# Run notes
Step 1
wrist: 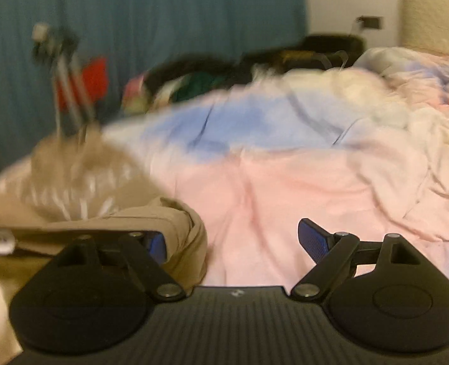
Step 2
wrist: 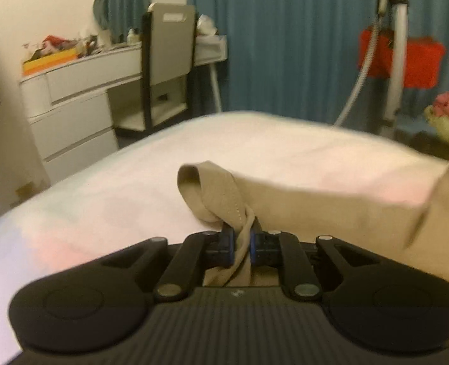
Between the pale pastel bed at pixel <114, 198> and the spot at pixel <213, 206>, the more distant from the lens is the pale pastel bed at pixel <114, 198>.
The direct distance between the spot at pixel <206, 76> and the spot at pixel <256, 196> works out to 59.3 in.
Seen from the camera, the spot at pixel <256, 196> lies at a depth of 6.1 in.
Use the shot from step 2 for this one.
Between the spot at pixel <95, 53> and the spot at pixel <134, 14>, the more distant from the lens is the spot at pixel <134, 14>.
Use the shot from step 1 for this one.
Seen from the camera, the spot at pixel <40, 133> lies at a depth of 50.1 in.
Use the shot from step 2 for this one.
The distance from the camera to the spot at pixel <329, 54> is 41.7 in.
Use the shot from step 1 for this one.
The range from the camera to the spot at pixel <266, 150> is 14.9 in.
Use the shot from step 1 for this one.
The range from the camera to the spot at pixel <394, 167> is 10.7 in.
